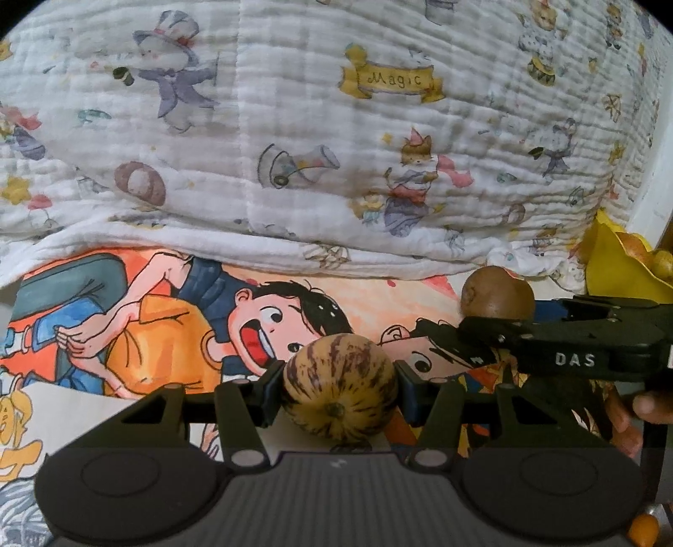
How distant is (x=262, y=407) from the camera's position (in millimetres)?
100

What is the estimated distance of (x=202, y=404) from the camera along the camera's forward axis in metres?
0.09

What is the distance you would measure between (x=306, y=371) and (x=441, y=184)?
0.16 metres

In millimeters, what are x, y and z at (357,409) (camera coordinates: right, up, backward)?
(7, -45, -113)

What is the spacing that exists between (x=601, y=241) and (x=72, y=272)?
512mm

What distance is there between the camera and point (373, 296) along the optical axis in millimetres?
232

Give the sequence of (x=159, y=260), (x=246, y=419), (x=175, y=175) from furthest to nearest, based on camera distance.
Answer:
(x=159, y=260), (x=175, y=175), (x=246, y=419)

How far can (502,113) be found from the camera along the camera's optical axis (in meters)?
0.18

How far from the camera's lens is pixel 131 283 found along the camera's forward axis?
169 millimetres

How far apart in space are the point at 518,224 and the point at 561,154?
0.09 meters

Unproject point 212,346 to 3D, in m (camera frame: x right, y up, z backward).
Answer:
(-0.073, -0.031, -0.168)

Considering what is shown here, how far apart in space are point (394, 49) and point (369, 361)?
169 mm

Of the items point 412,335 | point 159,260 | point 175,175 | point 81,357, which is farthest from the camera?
point 412,335

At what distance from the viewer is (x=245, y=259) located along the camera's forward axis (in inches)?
7.89

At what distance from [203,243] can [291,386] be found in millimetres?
121

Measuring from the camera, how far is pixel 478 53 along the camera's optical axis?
0.481ft

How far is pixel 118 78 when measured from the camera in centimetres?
11.1

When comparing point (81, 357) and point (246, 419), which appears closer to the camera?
point (246, 419)

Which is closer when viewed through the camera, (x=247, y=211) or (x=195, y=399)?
(x=195, y=399)

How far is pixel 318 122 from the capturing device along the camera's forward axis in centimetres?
15.6

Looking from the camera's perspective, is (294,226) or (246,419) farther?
(294,226)

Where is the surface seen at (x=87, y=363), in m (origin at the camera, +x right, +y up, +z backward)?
(-0.140, -0.040, -0.128)

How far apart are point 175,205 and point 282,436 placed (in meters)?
0.15
